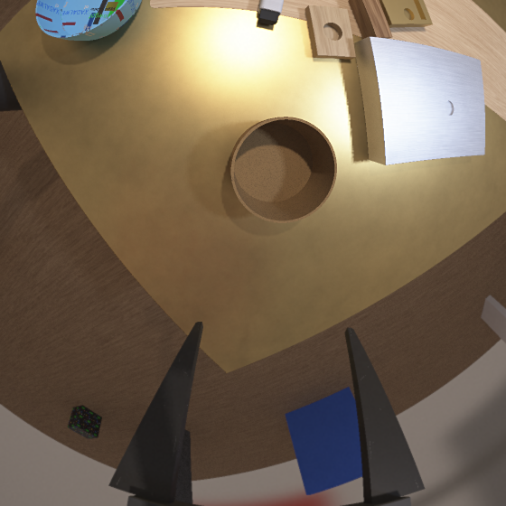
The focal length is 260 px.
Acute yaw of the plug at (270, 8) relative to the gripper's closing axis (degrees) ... 82°
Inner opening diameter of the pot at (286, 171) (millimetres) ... 100 millimeters
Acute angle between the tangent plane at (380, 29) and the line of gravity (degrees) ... 90°
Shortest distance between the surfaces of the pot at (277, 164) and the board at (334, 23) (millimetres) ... 86 millimeters
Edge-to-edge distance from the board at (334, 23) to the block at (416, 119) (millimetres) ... 7 millimeters
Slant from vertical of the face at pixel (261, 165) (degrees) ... 90°
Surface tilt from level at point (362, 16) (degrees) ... 90°
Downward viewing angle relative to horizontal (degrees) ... 61°
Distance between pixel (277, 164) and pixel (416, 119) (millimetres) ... 183 millimeters
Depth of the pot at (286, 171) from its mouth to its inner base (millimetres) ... 53 millimeters
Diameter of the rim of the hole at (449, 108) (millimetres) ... 20 millimeters
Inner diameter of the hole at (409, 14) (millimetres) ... 18 millimeters
